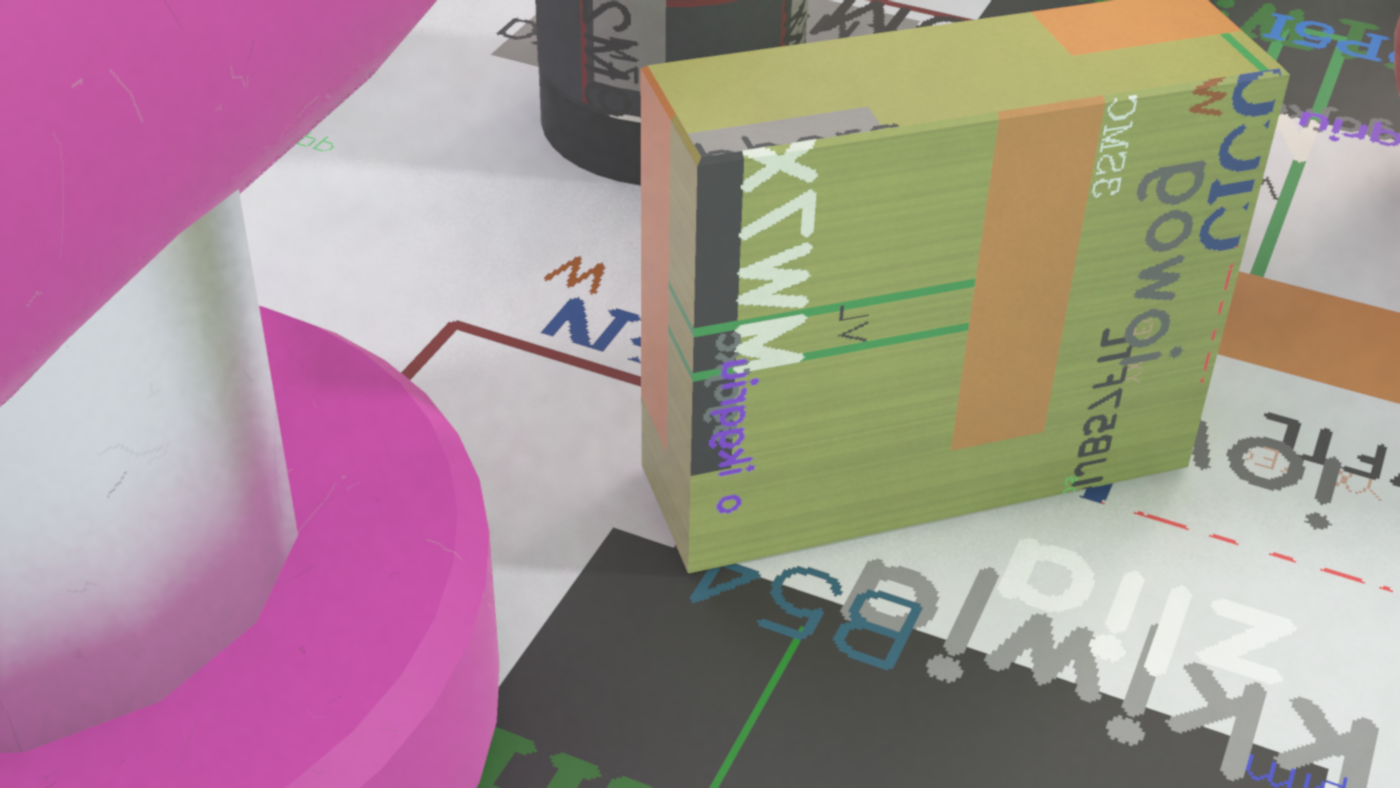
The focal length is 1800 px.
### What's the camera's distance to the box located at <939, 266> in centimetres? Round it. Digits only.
26

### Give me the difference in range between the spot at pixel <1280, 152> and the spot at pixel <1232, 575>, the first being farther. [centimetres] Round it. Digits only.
10

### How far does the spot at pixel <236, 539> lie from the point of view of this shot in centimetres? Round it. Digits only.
22

